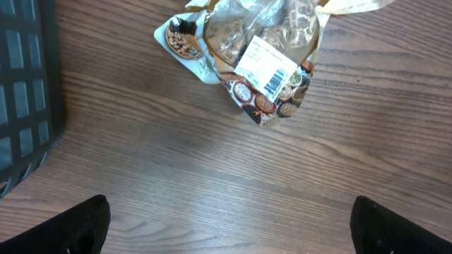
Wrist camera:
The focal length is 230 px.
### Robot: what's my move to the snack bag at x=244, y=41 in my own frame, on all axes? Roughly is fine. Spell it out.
One centimetre right; five centimetres up; fourteen centimetres forward

